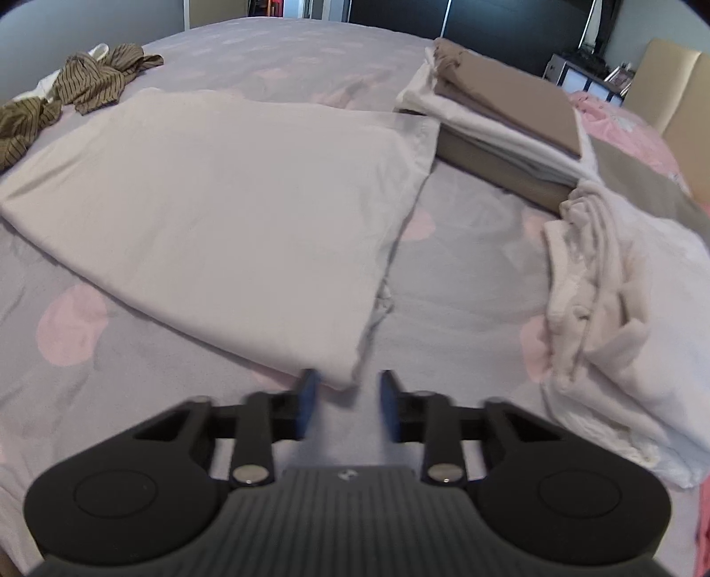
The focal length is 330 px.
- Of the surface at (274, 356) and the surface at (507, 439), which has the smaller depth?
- the surface at (507, 439)
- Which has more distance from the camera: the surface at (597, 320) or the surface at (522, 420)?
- the surface at (597, 320)
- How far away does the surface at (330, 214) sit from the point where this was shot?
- 26 centimeters
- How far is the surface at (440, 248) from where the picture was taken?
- 26 centimeters
